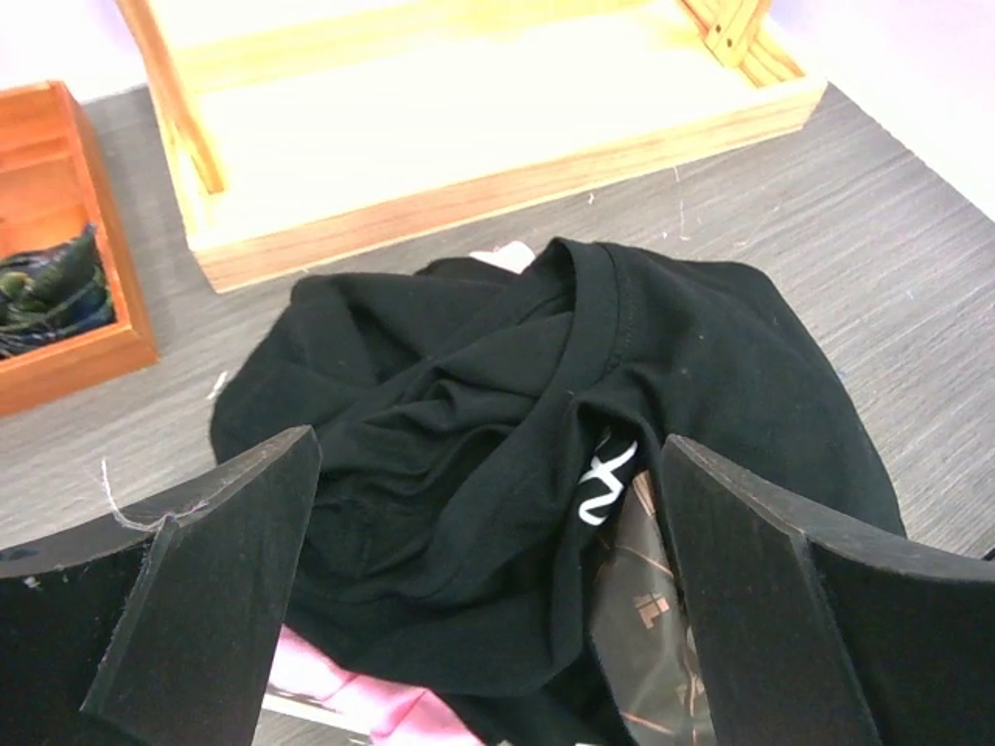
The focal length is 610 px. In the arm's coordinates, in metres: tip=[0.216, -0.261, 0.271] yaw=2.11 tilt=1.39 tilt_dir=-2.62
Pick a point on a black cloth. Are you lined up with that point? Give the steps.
Black cloth: at (460, 392)
Spot straight below the gripper: (478, 503)
Offset right in the picture ≈ -0.007 m
Offset up in the picture ≈ 0.044 m
Picture right, in the arm's axes = (cos(yaw), sin(yaw)) = (cos(2.11), sin(2.11)) = (-0.513, 0.858)
Picture up, in the arm's axes = (-sin(yaw), cos(yaw)) = (-0.858, -0.513)
Move = offset right × picture right + offset up × picture up = -0.007 × (-0.513, 0.858) + 0.044 × (-0.858, -0.513) = (-0.034, -0.029) m
New position = tip + move = (0.216, -0.261) + (-0.034, -0.029) = (0.182, -0.290) m
Distance to move = √((-0.034)² + (-0.029)²) = 0.045 m
Lined up (within 0.02 m)? 0.045 ≥ 0.02, so no
